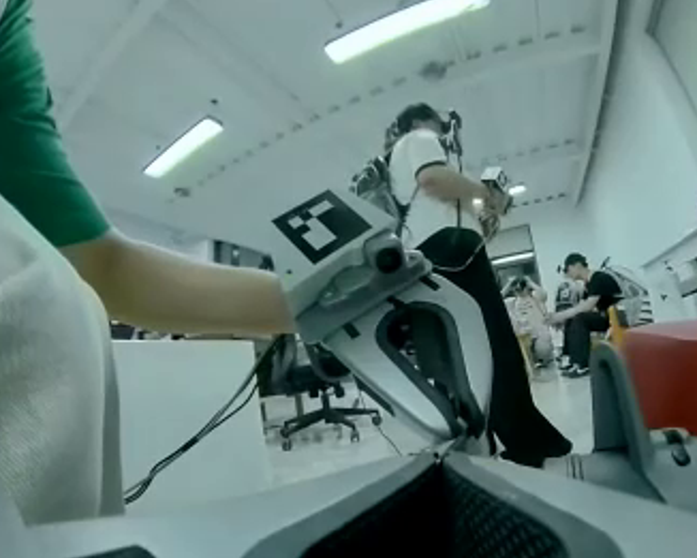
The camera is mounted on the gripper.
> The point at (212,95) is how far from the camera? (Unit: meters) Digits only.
2.87
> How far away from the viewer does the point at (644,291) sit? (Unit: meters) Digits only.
1.95
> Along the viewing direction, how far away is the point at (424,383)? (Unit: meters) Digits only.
0.16
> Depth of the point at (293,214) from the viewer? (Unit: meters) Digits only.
0.23
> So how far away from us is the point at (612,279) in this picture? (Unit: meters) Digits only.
2.16
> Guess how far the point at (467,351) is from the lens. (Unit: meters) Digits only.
0.17
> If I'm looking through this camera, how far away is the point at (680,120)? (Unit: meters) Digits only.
1.30
